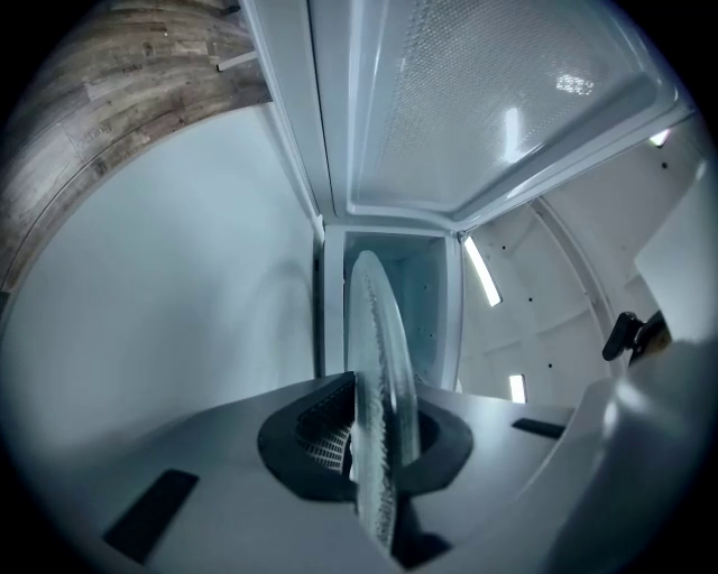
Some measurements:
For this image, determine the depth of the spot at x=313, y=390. Depth: 0.080m.
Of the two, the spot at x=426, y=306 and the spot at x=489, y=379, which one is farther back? The spot at x=489, y=379 is farther.
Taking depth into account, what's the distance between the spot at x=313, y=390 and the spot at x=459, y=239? I'd say 0.310m.
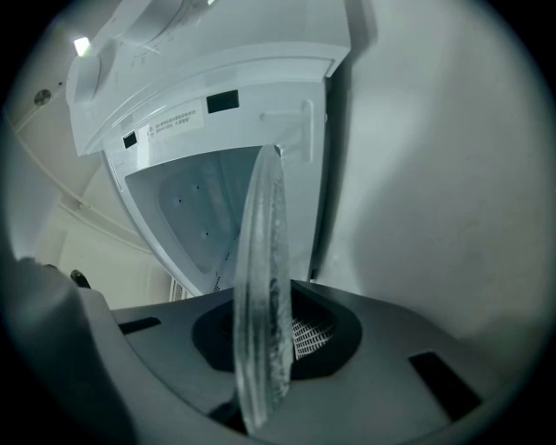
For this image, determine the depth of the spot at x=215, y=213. Depth: 0.342m.
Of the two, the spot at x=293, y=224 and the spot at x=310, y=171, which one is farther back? The spot at x=293, y=224 is farther.
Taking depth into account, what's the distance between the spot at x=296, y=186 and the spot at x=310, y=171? I'd say 0.015m.
